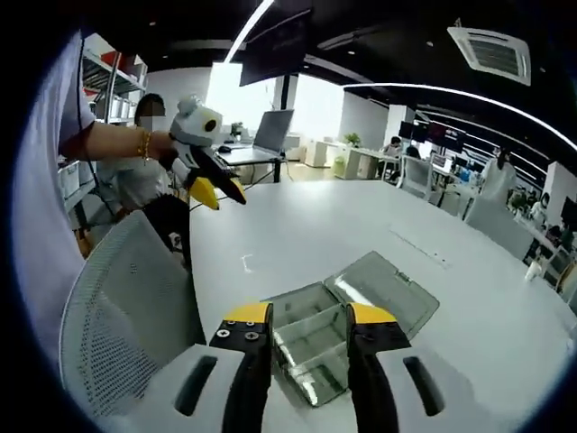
Question: Report the depth value at the point at (x=198, y=80).
Answer: 276 centimetres from the camera.

Question: How far off is the point at (x=396, y=69) from whoever took this picture?
Answer: Looks like 265 centimetres.

Question: At what distance from the camera does the point at (x=198, y=303) appear?
Answer: Somewhere near 26 centimetres.

Question: please estimate depth for the point at (x=202, y=91)
Answer: I'd estimate 294 centimetres.

Question: How far is the point at (x=198, y=303) to the point at (x=198, y=80)?
Answer: Just about 447 centimetres.

Question: Straight-line distance, the point at (x=261, y=69) to the point at (x=439, y=106)?
Answer: Approximately 537 centimetres.

